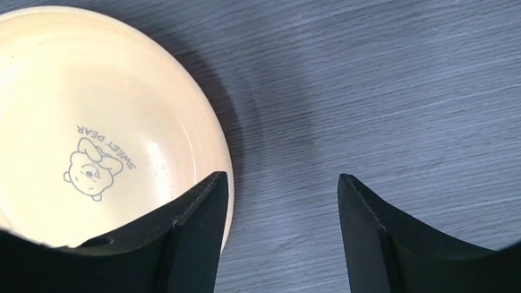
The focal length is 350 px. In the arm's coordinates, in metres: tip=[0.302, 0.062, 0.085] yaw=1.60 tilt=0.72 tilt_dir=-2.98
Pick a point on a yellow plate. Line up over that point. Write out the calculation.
Yellow plate: pixel (110, 130)
Going straight down, the gripper lands at: (295, 150)
Offset right in the image ~ -0.119 m
Offset up in the image ~ 0.010 m
Image right, in the arm's axes = (cos(yaw), sin(yaw)) = (cos(1.60), sin(1.60)) = (-0.029, 1.000)
Image up, in the arm's axes = (-sin(yaw), cos(yaw)) = (-1.000, -0.029)
Move = offset right * image right + offset up * image up = -0.119 * (-0.029, 1.000) + 0.010 * (-1.000, -0.029) = (-0.007, -0.119) m
New position = tip + move = (0.302, 0.062) + (-0.007, -0.119) = (0.295, -0.057) m
Distance to move = sqrt((-0.007)**2 + (-0.119)**2) = 0.119 m
Lined up before the move (within 0.02 m)? 0.119 >= 0.02, so no
